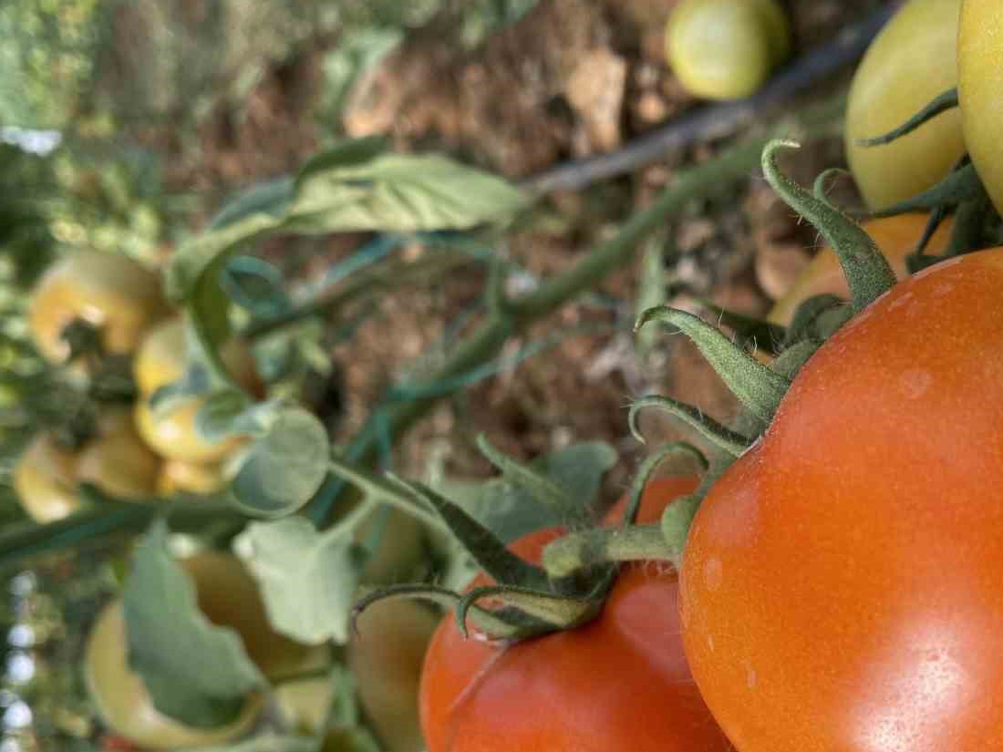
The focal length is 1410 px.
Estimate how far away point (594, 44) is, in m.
0.468
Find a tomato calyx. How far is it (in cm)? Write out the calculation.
Position in the image: (520, 578)
Edges: (350, 624), (707, 467)
Span in the image = √((707 − 350)² + (624 − 467)²) = 390 px
True span ≈ 6.0 cm
Distance from the camera = focal length × true span / span in the image = 1410 × 6.0 / 390 = 21.7 cm
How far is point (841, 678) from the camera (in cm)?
16.7
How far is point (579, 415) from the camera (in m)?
0.475
